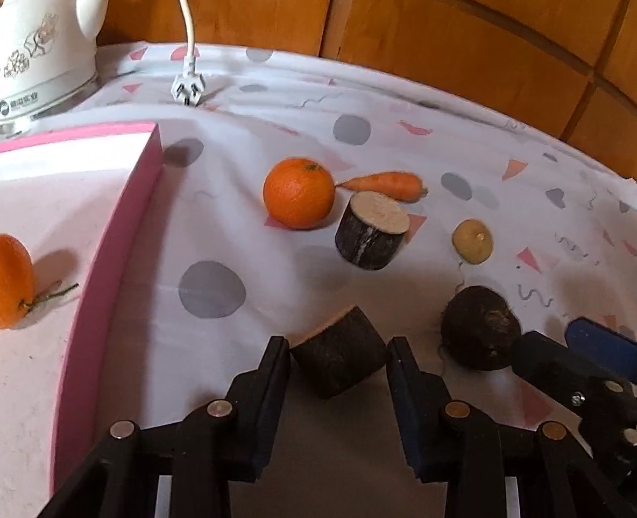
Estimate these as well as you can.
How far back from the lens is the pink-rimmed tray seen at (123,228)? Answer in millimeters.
133 millimetres
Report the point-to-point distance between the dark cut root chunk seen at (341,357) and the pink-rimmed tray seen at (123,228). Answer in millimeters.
112 millimetres
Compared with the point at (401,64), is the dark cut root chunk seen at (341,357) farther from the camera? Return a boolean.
false
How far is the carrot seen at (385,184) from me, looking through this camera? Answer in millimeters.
216 millimetres
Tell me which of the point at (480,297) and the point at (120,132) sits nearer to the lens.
the point at (480,297)
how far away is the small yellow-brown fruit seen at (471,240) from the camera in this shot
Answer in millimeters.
188 millimetres
